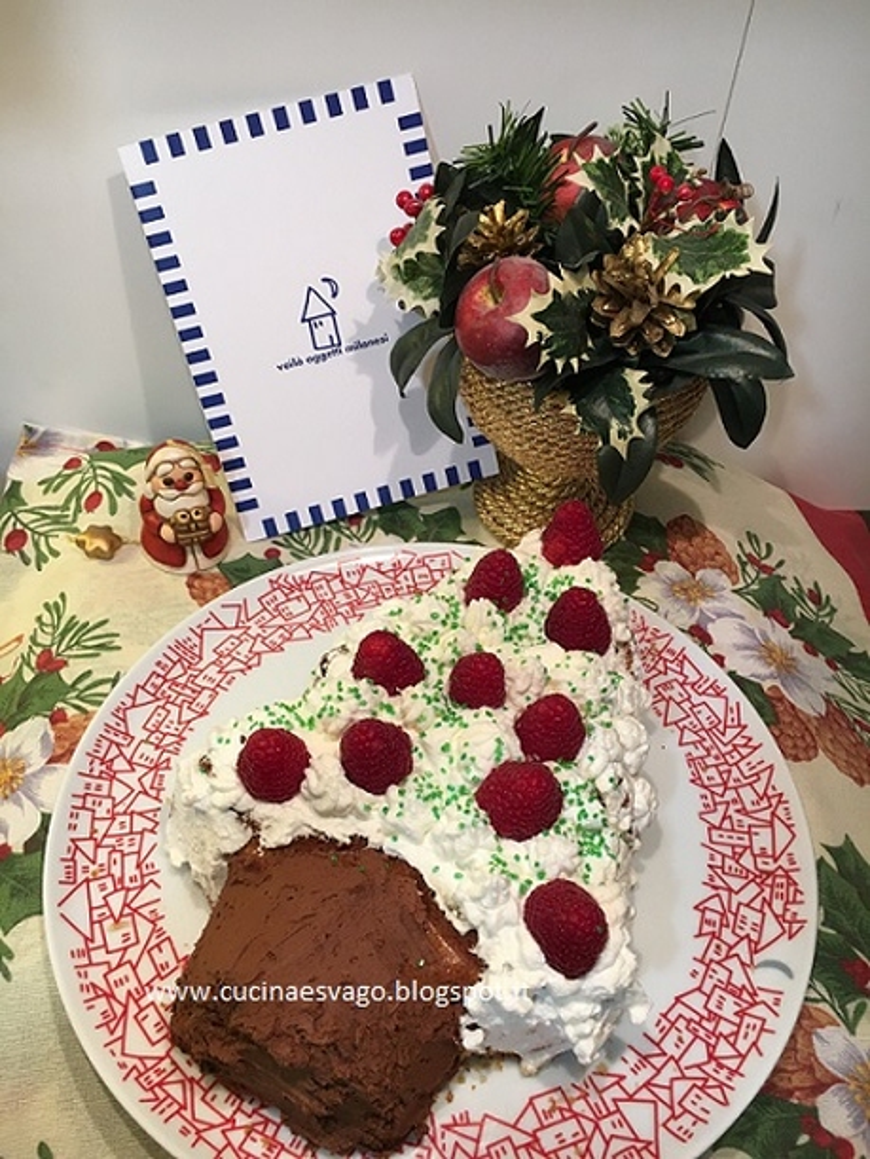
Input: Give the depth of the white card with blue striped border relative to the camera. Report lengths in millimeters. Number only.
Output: 913
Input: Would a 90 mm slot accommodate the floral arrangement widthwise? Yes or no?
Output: no
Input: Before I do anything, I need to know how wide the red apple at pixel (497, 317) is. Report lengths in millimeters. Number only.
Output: 57
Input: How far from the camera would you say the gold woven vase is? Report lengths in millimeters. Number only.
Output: 885
